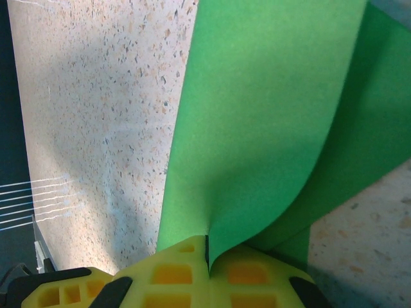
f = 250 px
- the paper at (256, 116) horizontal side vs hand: right
